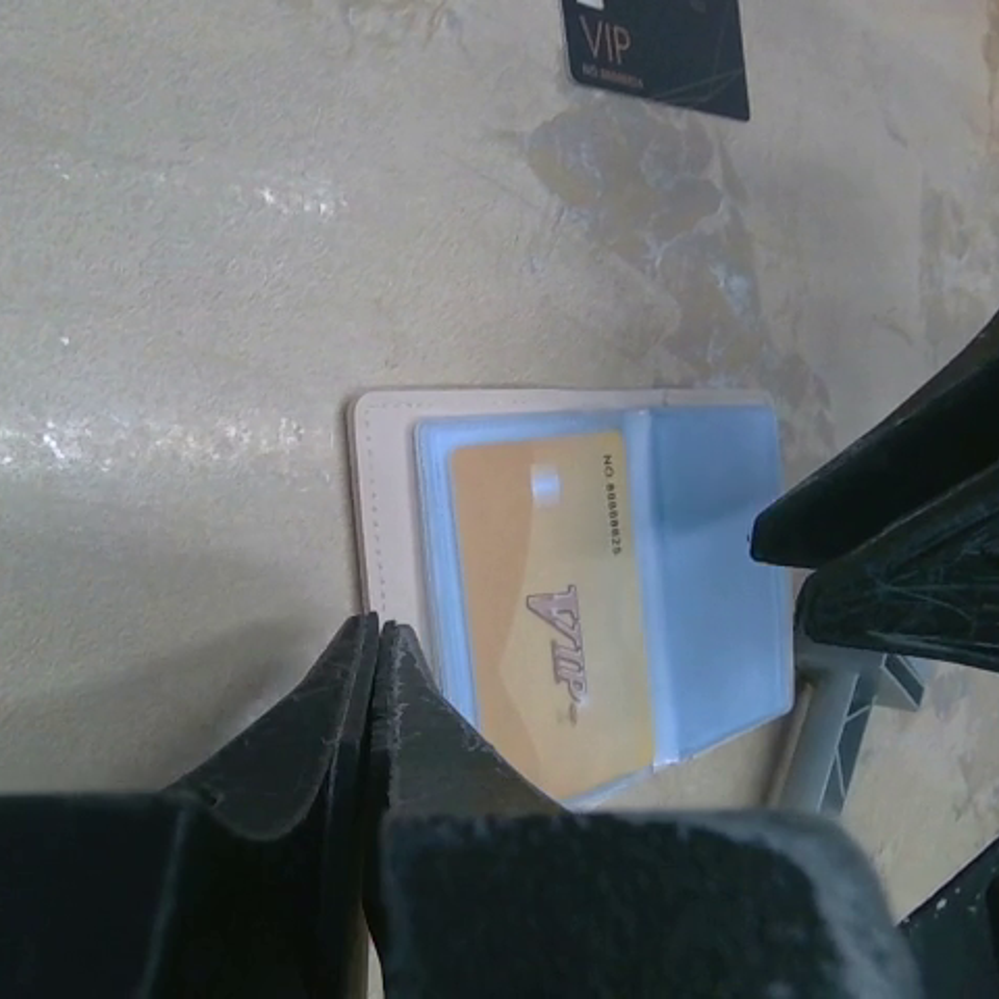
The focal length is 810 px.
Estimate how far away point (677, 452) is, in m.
0.219
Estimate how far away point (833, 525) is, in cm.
19.5
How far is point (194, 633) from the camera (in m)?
0.147
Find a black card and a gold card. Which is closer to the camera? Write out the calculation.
Black card: at (656, 50), depth: about 23.1 cm
Gold card: at (546, 540), depth: about 18.8 cm
Compare the depths: 18.8 < 23.1
Closer to the camera: gold card
